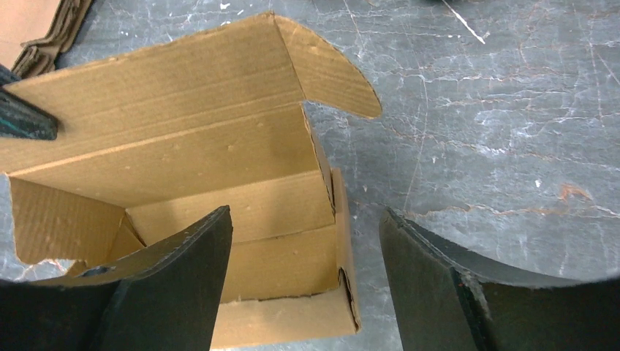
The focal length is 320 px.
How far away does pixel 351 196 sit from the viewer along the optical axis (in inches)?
9.93

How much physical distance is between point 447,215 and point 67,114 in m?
0.235

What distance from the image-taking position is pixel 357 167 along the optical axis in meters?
0.257

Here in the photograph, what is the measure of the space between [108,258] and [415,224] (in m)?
0.216

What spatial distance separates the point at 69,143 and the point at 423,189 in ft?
0.738

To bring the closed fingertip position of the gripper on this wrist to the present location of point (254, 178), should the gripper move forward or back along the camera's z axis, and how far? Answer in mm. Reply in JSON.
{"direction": "forward", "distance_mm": 73}

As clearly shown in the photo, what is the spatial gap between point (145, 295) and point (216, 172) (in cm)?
14.0

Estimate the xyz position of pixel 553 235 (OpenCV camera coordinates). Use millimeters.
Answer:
(169, 41, 216)

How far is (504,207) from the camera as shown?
0.744 ft

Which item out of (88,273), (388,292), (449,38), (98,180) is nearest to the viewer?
(88,273)

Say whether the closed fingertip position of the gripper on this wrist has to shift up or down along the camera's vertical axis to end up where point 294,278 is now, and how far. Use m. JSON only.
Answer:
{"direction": "down", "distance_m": 0.056}

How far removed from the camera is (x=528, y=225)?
0.220 metres

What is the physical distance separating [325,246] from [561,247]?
16.0 cm

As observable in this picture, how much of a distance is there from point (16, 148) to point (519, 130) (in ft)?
1.028

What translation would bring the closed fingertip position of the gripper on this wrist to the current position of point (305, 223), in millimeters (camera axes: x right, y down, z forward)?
(-1, 19, 90)

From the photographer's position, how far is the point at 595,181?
0.718ft

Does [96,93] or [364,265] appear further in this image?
[364,265]

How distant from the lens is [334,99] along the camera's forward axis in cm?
12.8

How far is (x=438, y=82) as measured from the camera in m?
0.261

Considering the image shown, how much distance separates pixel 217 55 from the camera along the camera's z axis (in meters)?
0.114

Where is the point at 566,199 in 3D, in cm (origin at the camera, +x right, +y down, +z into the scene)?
(18.1, 1.6, 21.9)

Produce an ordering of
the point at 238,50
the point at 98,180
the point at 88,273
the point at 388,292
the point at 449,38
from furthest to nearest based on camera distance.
the point at 449,38, the point at 388,292, the point at 98,180, the point at 238,50, the point at 88,273

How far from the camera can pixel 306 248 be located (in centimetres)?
23.5

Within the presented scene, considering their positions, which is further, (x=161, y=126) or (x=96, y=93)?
(x=161, y=126)

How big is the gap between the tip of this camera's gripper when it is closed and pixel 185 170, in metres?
0.091

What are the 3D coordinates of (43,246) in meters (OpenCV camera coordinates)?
(-0.157, 0.041, 0.185)

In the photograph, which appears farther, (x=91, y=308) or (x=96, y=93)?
(x=96, y=93)
